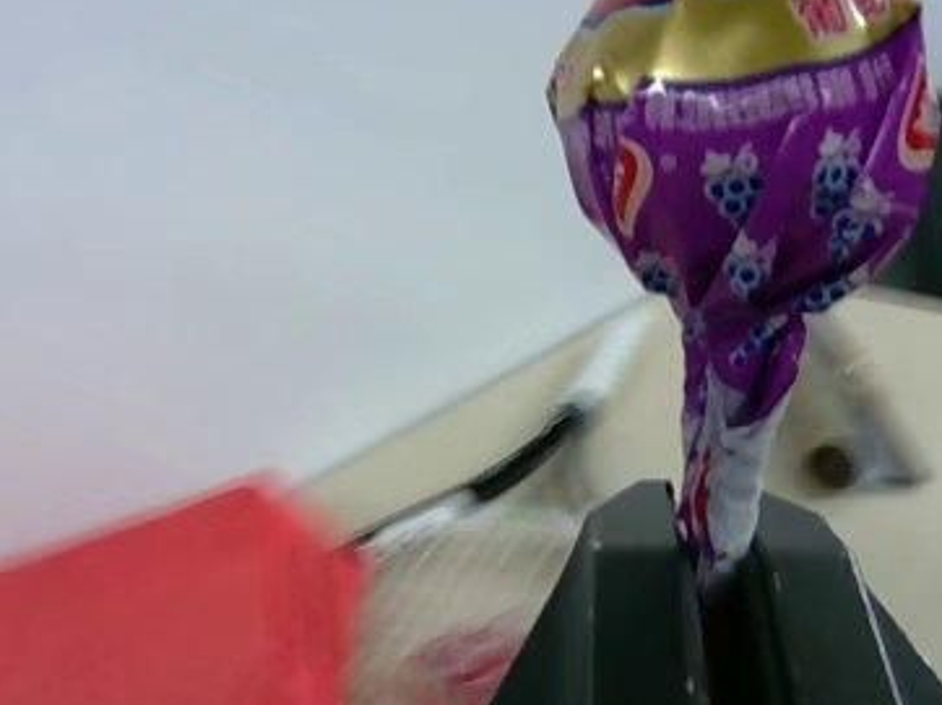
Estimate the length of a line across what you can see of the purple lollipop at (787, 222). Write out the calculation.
Actual size: about 2.3 cm
Endpoints: (630, 272), (928, 179)
Size in the image = sqrt((928 - 630)^2 + (272 - 179)^2) = 312 px
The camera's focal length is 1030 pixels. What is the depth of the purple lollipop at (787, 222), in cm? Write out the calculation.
Distance from the camera = focal length * actual size / size in the image = 1030 * 2.3 / 312 = 7.6 cm
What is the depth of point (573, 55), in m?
0.077
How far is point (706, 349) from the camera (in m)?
0.076
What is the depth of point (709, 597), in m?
0.079
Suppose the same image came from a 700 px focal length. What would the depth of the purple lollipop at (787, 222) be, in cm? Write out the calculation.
Distance from the camera = focal length * actual size / size in the image = 700 * 2.3 / 312 = 5.2 cm
